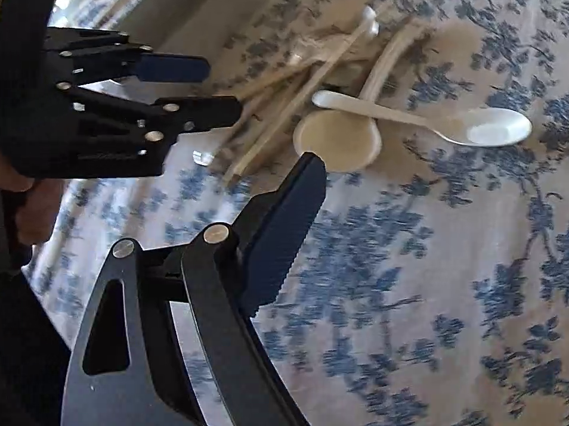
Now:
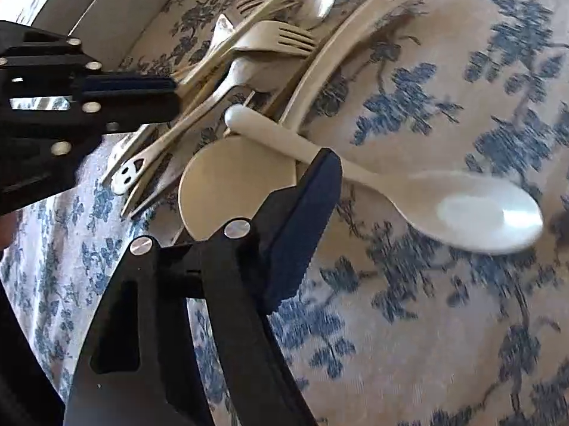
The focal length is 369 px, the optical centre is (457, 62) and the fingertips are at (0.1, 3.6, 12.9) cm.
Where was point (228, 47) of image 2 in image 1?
[306, 61]
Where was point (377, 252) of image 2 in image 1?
[437, 167]
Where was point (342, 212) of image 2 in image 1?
[409, 148]
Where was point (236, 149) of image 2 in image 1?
[331, 116]
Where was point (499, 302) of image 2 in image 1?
[520, 185]
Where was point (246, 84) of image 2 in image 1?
[323, 81]
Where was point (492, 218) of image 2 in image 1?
[501, 133]
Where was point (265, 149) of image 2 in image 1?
[351, 116]
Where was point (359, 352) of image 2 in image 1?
[436, 234]
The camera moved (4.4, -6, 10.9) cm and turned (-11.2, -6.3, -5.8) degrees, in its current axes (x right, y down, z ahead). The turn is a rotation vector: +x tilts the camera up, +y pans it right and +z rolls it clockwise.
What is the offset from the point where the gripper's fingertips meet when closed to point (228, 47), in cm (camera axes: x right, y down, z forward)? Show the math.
Match in image 1: (306, 61)
Lens distortion: too large to triangulate
Depth ≈ 17.9 cm
Right of the camera ≈ -12.9 cm
Down from the camera ≈ -0.8 cm
From the fingertips = (right, down, depth) - fingertips = (-12.9, -0.8, 17.9) - (0.1, 3.6, 12.9) = (-13.0, -4.4, 5.0) cm
Between the fingers? no
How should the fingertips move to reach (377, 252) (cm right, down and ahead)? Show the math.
Match in image 1: (437, 167)
Lens distortion: too large to triangulate
Depth ≈ 14.1 cm
Right of the camera ≈ -3.4 cm
Down from the camera ≈ 8.2 cm
From the fingertips = (right, down, depth) - fingertips = (-3.4, 8.2, 14.1) - (0.1, 3.6, 12.9) = (-3.5, 4.6, 1.2) cm
Between the fingers? no
